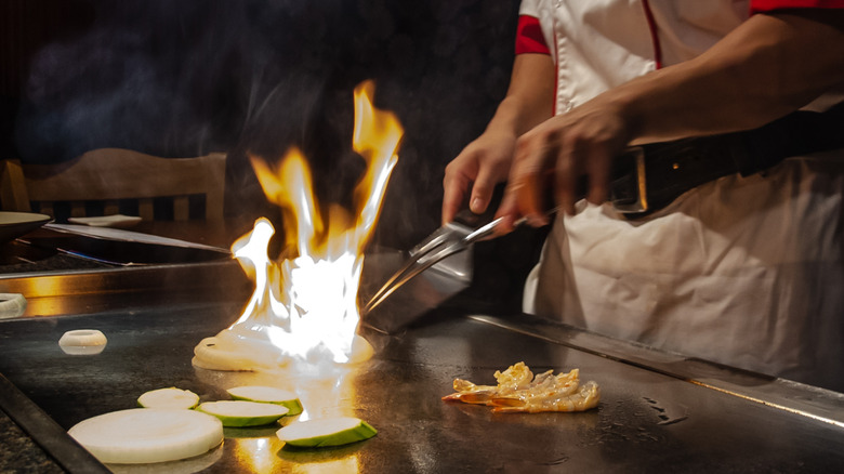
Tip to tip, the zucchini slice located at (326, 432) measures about six centimetres.
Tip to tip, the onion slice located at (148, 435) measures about nine centimetres.
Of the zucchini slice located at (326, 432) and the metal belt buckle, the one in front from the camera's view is the zucchini slice.
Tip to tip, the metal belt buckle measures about five centimetres.
